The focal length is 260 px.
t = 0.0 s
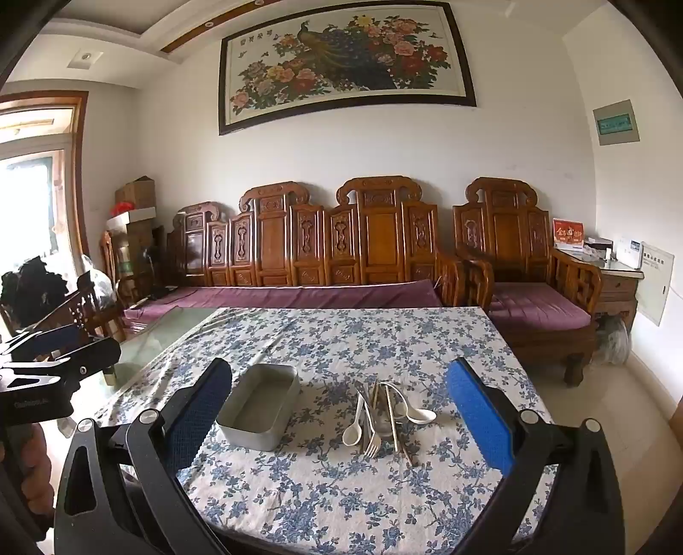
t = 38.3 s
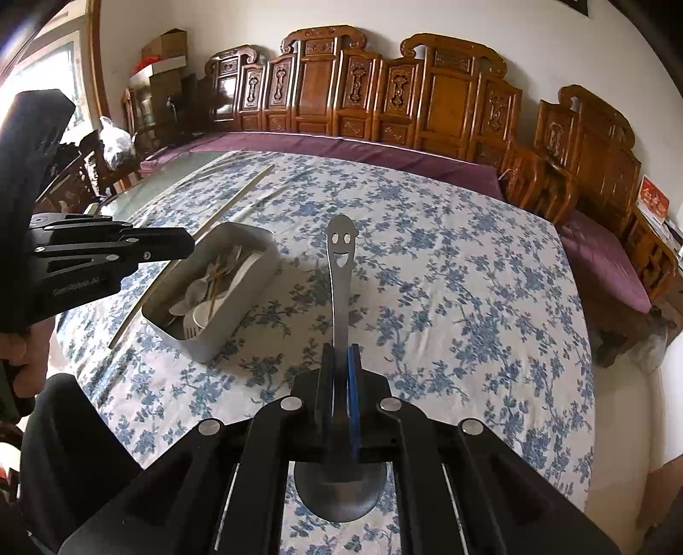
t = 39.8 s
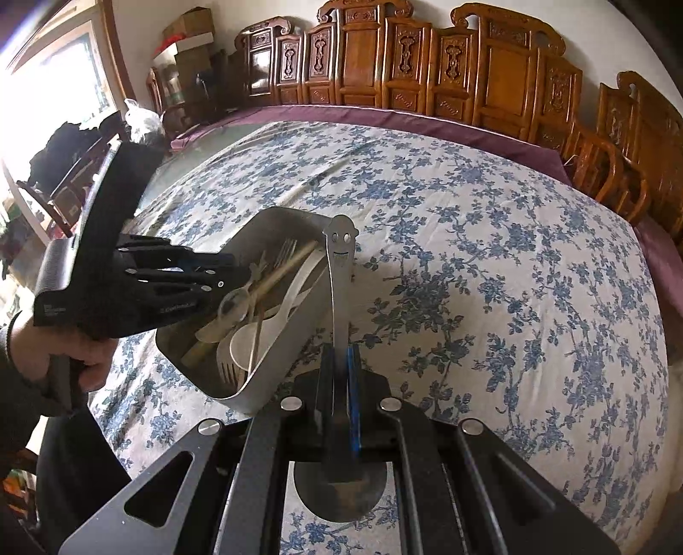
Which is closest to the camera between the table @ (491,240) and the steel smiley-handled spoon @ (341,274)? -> steel smiley-handled spoon
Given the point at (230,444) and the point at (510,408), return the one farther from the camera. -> point at (510,408)
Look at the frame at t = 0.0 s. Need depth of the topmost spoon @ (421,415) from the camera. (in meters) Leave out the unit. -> 0.45
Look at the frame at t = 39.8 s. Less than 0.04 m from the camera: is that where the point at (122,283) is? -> No.
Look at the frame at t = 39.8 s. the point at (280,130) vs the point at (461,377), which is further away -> point at (280,130)
